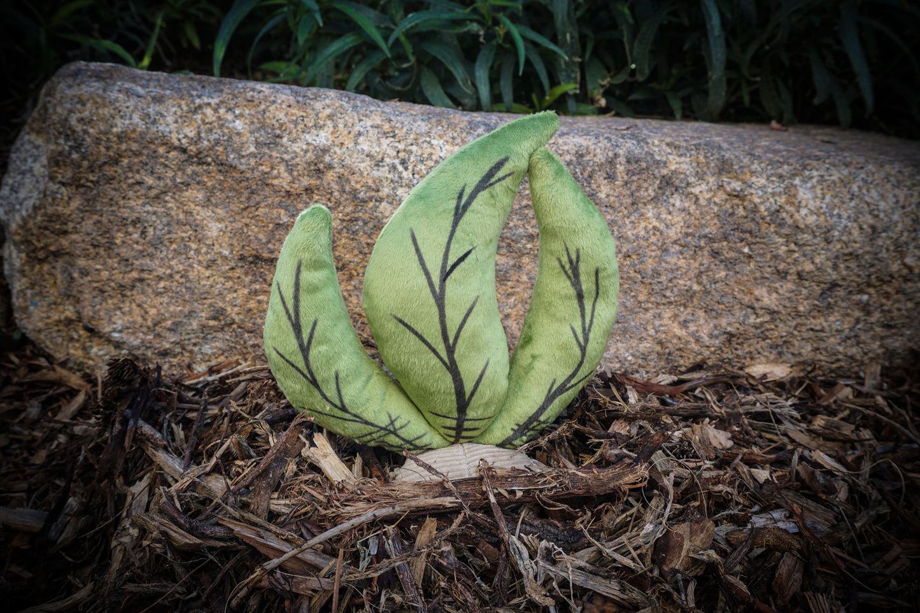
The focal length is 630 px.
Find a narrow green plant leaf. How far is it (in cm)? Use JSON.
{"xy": [425, 20], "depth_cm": 64.2}
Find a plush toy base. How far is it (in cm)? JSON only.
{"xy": [463, 463], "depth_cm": 41.7}
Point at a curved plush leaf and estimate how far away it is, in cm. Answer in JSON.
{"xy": [452, 279], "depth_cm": 38.1}
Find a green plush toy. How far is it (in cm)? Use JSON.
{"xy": [449, 307], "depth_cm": 38.3}
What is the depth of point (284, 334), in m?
0.390
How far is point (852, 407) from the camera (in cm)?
56.2
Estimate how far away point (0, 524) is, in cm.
46.5
